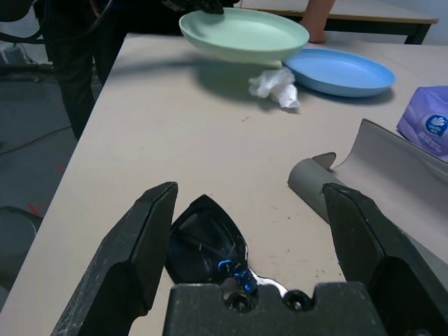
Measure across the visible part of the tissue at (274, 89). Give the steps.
Physical size: about 5.9 cm
Edges: (251, 94), (295, 86)
Size in the image = sqrt((295 - 251)^2 + (94 - 86)^2) = 45 px
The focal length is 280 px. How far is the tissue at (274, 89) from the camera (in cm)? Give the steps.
Depth = focal length * physical size / size in the image = 280 * 5.9 / 45 = 36.7 cm
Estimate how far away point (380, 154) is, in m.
0.253
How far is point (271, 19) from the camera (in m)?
0.467
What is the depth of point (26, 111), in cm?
175.0
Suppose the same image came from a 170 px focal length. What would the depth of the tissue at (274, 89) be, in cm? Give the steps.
Depth = focal length * physical size / size in the image = 170 * 5.9 / 45 = 22.3 cm
